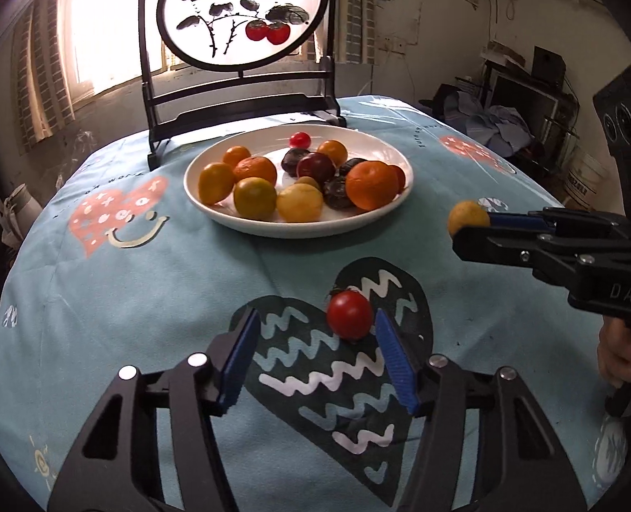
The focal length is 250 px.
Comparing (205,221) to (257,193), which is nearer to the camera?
(257,193)

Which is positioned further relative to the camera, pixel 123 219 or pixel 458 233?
pixel 123 219

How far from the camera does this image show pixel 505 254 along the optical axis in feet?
0.294

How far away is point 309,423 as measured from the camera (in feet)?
0.389

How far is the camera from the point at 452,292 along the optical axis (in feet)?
0.587

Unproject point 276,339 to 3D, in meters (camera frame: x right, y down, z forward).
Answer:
(-0.025, 0.055, 0.156)

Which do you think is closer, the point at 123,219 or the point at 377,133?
the point at 123,219

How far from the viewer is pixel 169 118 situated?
2.594ft

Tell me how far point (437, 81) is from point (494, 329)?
4.863 ft

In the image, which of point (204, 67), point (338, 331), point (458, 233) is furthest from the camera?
point (204, 67)

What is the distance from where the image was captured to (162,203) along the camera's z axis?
0.251 meters

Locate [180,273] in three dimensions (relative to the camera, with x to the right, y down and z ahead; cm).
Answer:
(-11.2, 1.5, 18.6)

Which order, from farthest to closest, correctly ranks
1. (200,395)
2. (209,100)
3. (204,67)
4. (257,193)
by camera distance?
(209,100)
(204,67)
(257,193)
(200,395)

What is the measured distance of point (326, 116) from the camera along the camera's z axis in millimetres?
454

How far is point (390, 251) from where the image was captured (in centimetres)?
20.9

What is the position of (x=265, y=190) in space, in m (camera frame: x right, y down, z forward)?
(-0.043, -0.056, 0.207)

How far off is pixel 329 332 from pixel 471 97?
1333 mm

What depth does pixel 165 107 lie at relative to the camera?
0.753 meters

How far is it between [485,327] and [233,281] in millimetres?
199

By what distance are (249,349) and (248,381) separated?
0.058 meters

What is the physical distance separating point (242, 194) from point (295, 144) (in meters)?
0.163

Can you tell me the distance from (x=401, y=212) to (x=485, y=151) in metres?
0.364

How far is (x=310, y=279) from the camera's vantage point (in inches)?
7.37
